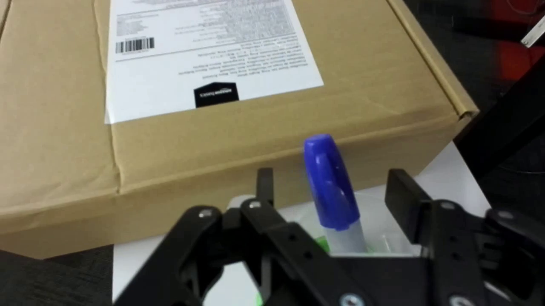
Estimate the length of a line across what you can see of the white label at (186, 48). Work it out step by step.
Physical span ≈ 13.4 cm
Edges: (107, 62), (301, 28)
Span in the image = sqrt((301 - 107)^2 + (62 - 28)^2) = 197 px
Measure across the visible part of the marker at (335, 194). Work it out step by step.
Physical span ≈ 2.1 cm
Edges: (314, 201), (353, 190)
Span in the image = sqrt((353 - 314)^2 + (201 - 190)^2) = 41 px
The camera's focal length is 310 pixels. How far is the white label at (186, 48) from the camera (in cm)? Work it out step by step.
Distance = focal length * physical span / span in the image = 310 * 13.4 / 197 = 21.1 cm
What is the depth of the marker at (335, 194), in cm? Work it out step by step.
Distance = focal length * physical span / span in the image = 310 * 2.1 / 41 = 15.9 cm
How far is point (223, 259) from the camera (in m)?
0.116
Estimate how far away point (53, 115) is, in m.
0.187
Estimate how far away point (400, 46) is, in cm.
21.2
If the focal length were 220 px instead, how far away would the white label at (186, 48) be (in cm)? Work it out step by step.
Distance = focal length * physical span / span in the image = 220 * 13.4 / 197 = 15.0 cm
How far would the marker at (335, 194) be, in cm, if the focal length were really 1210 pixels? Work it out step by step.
Distance = focal length * physical span / span in the image = 1210 * 2.1 / 41 = 62.0 cm
